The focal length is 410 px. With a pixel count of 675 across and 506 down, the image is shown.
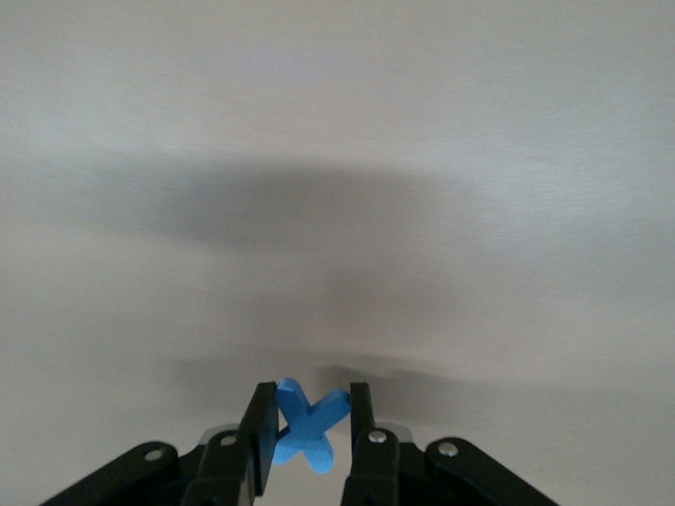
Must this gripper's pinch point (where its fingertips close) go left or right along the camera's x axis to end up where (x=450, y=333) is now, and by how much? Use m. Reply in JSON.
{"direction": "right", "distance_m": 0.054}

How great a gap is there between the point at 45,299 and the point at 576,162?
0.740 feet

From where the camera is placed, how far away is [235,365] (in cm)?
17.4

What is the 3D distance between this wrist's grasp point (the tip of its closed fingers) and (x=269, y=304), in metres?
0.044

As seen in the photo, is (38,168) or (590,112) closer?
(590,112)

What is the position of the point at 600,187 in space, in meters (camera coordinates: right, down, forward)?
(0.093, -0.024, 0.145)

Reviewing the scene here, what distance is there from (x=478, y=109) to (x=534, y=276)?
0.065 m

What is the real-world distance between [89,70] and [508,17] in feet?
0.529

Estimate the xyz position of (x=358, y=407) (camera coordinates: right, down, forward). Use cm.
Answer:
(0.6, 5.1, 13.7)

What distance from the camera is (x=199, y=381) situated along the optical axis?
177 mm

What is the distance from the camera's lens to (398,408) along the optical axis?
0.168m

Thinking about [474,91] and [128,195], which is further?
[128,195]

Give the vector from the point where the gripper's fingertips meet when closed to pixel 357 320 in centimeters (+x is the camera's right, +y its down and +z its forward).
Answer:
(1.8, -3.3, 0.0)

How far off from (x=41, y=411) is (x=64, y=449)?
2.1 centimetres

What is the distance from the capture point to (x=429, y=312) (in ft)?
0.524

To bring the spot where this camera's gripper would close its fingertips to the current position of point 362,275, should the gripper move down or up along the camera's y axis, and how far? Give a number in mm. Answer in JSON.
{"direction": "up", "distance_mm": 51}

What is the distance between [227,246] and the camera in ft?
0.545

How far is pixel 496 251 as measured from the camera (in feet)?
0.502

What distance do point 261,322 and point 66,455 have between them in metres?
0.121

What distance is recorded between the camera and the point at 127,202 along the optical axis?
0.554ft

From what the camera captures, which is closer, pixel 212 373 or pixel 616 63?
pixel 616 63

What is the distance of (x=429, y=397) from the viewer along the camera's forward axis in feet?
0.542

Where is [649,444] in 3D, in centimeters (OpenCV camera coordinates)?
(11.9, 7.3, 15.6)

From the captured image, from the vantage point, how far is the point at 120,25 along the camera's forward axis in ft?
0.519
